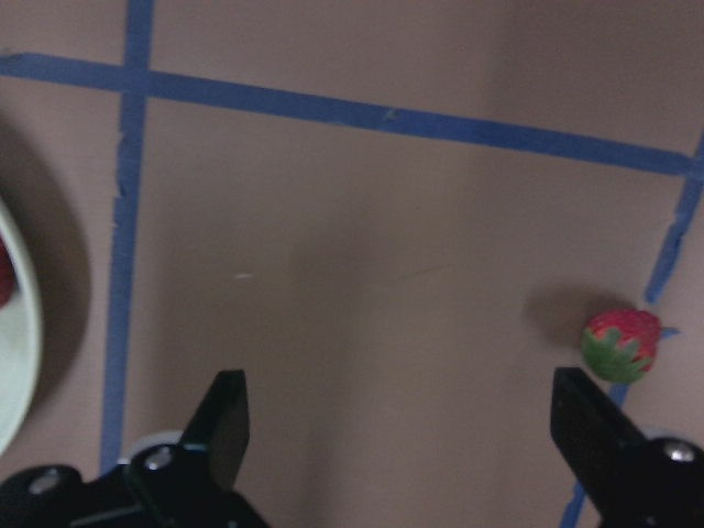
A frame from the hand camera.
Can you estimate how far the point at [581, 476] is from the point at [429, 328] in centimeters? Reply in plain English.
In the real scene, the point at [429, 328] and the point at [581, 476] are separated by 11.4 cm, point to point.
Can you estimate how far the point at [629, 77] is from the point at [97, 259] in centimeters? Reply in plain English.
In the real scene, the point at [97, 259] and the point at [629, 77] are separated by 23.1 cm, point to point.
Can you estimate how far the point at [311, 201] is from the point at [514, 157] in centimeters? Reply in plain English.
In the real scene, the point at [514, 157] and the point at [311, 201] are separated by 8.6 cm, point to point.
